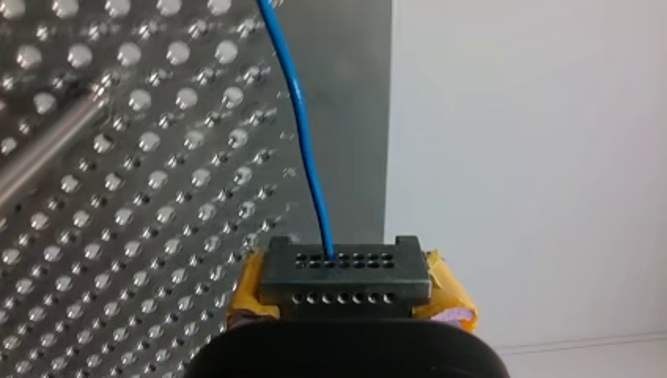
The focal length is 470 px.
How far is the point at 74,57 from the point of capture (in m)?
0.198

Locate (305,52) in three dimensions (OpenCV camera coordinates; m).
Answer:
(-0.013, -0.065, 0.207)

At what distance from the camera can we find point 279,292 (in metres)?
0.115

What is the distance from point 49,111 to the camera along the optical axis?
0.208 m

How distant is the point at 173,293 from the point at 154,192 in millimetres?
65

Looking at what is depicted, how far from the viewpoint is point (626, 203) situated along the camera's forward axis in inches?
41.79

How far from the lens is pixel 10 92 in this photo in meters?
0.202

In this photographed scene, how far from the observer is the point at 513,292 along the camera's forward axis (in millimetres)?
1167

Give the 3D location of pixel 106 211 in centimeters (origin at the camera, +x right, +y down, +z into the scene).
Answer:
(-11.4, 0.5, 23.5)

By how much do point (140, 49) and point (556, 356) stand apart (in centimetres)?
136.5

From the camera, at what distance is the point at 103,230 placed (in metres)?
0.241

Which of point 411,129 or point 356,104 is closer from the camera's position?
point 356,104

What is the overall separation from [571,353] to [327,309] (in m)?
1.392

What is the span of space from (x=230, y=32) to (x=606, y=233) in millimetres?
1135

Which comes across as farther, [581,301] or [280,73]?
[581,301]

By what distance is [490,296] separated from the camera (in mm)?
1172

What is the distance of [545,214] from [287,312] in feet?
3.367

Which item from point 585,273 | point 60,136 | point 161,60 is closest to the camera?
point 60,136

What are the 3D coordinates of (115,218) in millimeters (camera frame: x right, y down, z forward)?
(-110, 8, 238)

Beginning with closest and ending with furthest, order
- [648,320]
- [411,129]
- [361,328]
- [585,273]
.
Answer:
[361,328]
[411,129]
[585,273]
[648,320]

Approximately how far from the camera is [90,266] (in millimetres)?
251

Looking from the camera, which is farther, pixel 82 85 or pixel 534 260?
pixel 534 260

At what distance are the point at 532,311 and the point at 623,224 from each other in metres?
0.300
